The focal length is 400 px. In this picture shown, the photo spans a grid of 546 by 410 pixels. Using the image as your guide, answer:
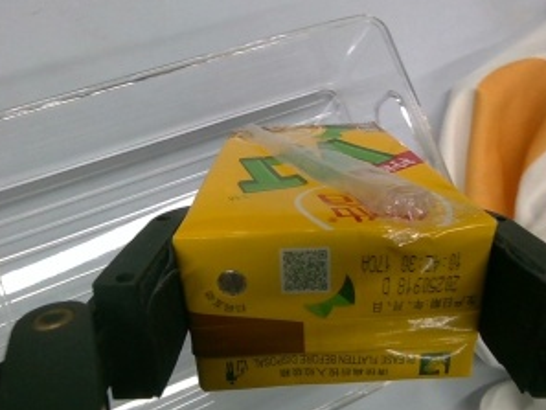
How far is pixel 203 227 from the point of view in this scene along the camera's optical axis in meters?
0.079

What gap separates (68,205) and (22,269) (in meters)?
0.043

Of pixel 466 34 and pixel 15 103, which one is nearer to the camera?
pixel 15 103

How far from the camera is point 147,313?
68mm

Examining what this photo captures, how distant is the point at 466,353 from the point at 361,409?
7.33 inches

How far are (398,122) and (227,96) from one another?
11.6 centimetres

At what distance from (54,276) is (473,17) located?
331 millimetres

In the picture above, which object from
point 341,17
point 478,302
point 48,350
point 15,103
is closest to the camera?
point 48,350

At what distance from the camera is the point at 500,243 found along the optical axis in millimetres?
77

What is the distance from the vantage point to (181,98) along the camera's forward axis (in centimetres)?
25.0

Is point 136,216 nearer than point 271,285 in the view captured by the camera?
No

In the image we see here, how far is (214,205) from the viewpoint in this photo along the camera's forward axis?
8.9 centimetres

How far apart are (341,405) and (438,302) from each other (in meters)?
0.191

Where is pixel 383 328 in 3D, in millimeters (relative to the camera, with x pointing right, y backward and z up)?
(23, -80, -25)

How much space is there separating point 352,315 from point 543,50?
0.991ft

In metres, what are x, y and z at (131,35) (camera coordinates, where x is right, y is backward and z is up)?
(-0.088, -0.251, 0.105)

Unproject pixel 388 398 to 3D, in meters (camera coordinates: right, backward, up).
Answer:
(0.072, -0.245, -0.121)

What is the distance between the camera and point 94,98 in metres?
0.243

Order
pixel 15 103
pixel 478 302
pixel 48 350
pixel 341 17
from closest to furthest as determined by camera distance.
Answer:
pixel 48 350, pixel 478 302, pixel 15 103, pixel 341 17

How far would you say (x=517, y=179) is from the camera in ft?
0.780

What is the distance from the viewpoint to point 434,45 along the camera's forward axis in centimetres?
28.2

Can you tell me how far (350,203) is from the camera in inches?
3.35

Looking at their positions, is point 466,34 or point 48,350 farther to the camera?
point 466,34
